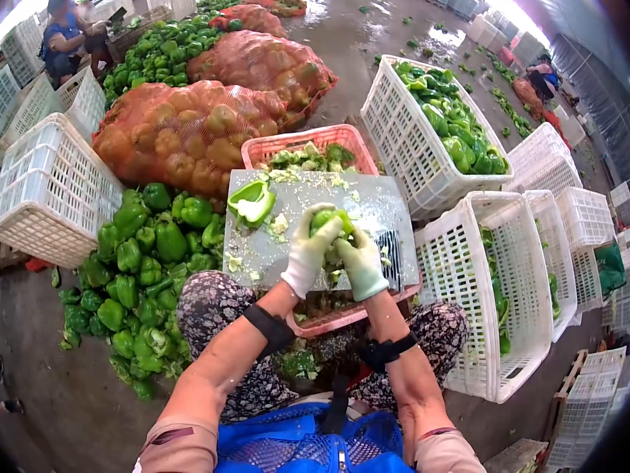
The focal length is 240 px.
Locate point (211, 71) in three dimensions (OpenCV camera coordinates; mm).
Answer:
(-436, -716, 798)

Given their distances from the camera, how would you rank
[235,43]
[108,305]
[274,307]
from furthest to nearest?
1. [235,43]
2. [108,305]
3. [274,307]

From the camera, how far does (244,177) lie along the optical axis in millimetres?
560

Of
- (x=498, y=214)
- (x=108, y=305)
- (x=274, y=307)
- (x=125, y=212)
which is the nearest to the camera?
(x=274, y=307)

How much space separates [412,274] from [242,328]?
1.381ft

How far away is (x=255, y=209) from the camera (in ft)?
1.636

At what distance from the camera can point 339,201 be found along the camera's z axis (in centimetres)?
59.2

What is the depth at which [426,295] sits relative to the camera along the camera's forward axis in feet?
2.138

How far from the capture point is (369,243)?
15.04 inches

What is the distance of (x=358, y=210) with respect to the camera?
0.588 m

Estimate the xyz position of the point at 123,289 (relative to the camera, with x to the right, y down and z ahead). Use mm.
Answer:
(-528, 155, 506)

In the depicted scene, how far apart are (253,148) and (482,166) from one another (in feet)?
2.116

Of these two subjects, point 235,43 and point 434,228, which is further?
point 235,43

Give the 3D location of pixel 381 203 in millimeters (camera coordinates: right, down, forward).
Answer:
(171, -84, 602)

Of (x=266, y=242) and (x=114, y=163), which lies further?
(x=114, y=163)

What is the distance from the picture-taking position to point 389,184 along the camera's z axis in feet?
2.059

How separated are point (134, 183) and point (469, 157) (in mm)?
1057

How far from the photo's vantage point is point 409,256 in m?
0.569

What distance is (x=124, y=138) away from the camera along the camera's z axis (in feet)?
1.733

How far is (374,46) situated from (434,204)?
1417 mm

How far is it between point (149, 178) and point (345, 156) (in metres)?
0.651

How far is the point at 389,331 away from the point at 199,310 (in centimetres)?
27.9

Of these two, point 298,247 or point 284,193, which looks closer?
point 298,247
